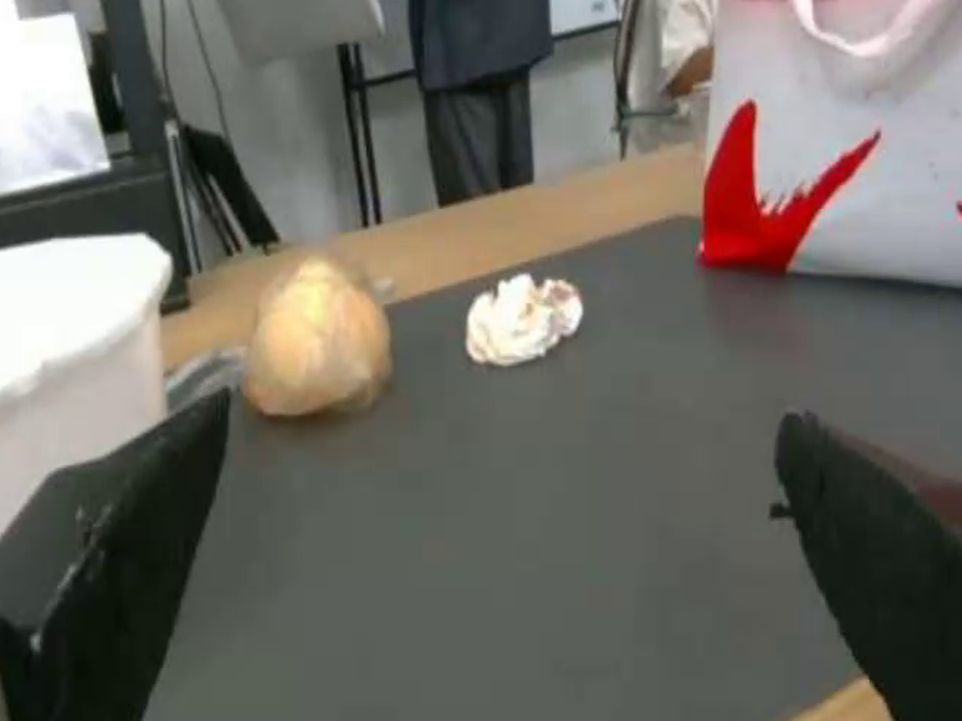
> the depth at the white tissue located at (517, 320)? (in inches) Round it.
~16 inches
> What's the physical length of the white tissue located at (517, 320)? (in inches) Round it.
~3 inches
